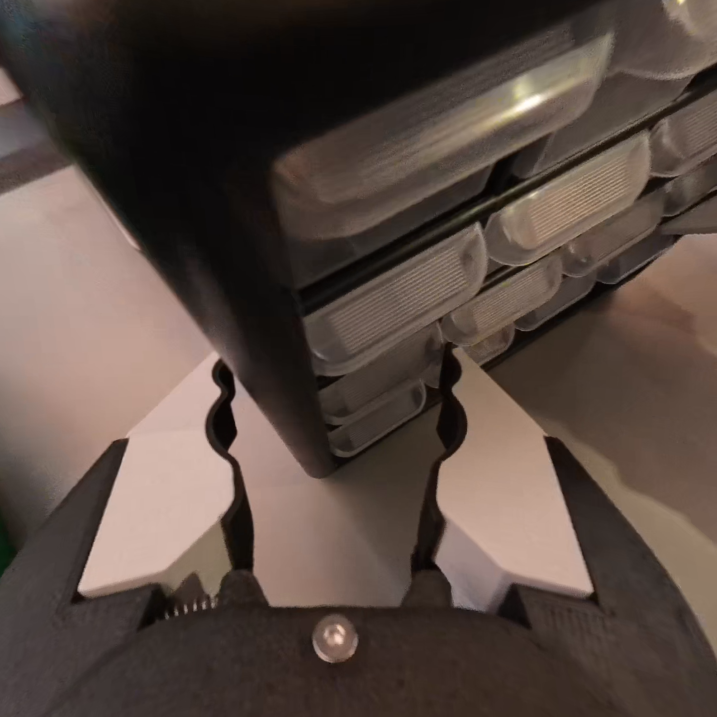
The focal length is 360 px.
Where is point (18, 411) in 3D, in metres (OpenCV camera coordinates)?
(-0.222, 0.035, 0.223)

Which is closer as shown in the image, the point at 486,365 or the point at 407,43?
the point at 407,43

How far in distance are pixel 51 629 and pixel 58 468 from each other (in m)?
0.21

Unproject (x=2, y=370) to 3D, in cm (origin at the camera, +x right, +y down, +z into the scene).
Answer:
(-24.4, 0.8, 23.5)

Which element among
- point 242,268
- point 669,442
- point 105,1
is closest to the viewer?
point 105,1

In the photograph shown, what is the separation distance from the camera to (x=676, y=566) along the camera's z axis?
200 mm

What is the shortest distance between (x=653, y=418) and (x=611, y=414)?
2.5 centimetres

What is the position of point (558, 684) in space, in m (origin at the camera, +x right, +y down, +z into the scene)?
(0.024, 0.040, 0.043)

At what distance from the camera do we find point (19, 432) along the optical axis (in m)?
0.22

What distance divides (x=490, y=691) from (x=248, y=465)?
193 millimetres

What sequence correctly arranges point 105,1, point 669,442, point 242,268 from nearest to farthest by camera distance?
1. point 105,1
2. point 242,268
3. point 669,442

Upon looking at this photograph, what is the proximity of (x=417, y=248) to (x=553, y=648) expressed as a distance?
7.7cm

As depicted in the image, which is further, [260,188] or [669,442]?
[669,442]

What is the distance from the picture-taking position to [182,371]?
0.24 m

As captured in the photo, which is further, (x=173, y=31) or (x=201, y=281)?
(x=201, y=281)

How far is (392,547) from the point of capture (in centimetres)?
19.8

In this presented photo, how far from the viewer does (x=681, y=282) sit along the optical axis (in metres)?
0.28

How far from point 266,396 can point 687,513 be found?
25.4cm

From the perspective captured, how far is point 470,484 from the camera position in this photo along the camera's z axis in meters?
0.08

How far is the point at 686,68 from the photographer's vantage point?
77mm

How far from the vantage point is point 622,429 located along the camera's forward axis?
233 mm

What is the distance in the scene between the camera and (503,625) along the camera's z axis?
0.05 m

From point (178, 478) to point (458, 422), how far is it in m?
0.07
